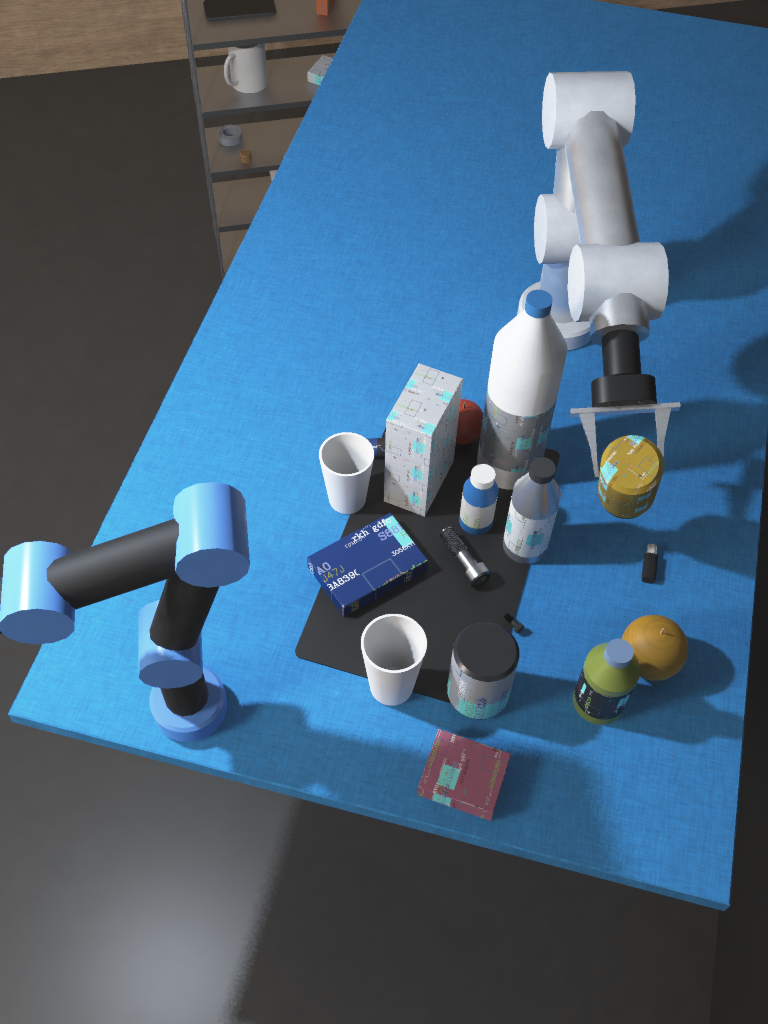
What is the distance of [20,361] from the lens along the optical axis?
2740mm

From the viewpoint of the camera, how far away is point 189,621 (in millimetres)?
1061

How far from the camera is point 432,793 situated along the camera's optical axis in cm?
120.5

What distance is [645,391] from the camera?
4.164 ft

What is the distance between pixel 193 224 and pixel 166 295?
0.928 feet

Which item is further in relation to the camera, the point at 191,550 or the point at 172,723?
the point at 172,723

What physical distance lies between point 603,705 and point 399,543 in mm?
328

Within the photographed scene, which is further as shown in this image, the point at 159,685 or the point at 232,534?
the point at 159,685

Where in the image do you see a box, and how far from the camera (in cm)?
(421, 438), 130.7 cm

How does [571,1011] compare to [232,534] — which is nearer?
[232,534]

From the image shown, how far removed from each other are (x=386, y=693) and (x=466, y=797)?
14.7cm

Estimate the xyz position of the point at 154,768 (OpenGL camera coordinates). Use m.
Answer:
(-0.453, -0.507, -2.144)

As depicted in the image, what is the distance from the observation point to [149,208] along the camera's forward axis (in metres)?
3.07

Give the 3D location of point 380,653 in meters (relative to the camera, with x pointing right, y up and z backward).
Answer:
(-0.004, -0.167, -1.278)

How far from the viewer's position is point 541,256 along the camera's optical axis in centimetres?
149.1

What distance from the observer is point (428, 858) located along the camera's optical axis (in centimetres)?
205.3

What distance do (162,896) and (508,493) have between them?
1.08 m

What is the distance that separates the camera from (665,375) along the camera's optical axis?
1589 mm
